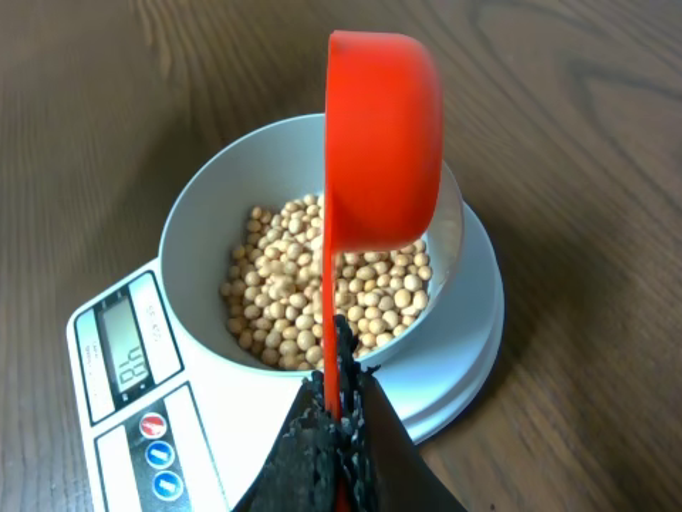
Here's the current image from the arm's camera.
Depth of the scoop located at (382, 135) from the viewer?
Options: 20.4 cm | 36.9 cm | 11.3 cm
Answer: 11.3 cm
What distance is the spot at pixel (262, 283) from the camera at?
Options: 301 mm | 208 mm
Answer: 208 mm
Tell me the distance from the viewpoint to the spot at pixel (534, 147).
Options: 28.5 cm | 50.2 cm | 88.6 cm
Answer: 28.5 cm
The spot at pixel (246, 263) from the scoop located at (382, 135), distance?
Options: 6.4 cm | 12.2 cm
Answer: 12.2 cm
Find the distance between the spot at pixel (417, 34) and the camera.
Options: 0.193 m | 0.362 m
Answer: 0.362 m
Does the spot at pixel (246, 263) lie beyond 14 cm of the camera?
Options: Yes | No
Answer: Yes
